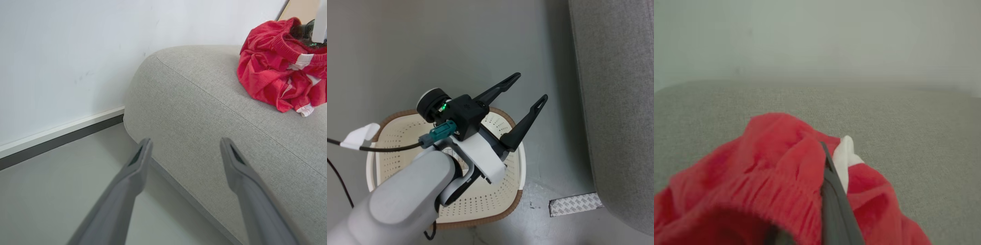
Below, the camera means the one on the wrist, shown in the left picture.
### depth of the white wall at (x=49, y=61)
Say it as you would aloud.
thirty-seven centimetres

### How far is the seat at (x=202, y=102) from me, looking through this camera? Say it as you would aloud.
thirty-one centimetres

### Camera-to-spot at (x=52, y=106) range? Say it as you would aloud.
forty-four centimetres

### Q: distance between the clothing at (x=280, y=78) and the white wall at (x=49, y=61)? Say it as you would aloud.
forty-six centimetres

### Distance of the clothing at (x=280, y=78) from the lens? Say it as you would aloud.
twenty-eight centimetres

